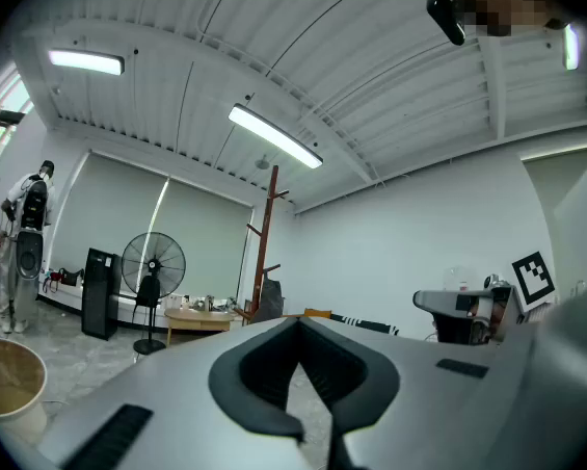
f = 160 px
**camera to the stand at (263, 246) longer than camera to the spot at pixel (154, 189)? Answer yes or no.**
No.

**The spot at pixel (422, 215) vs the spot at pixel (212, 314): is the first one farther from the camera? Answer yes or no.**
No.

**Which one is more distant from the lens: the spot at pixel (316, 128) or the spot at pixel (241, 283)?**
spot at pixel (241, 283)

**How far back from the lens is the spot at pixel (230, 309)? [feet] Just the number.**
8.1

